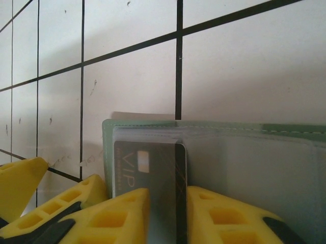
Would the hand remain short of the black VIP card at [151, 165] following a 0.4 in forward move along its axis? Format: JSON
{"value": true}
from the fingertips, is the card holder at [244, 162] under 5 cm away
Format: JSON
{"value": true}
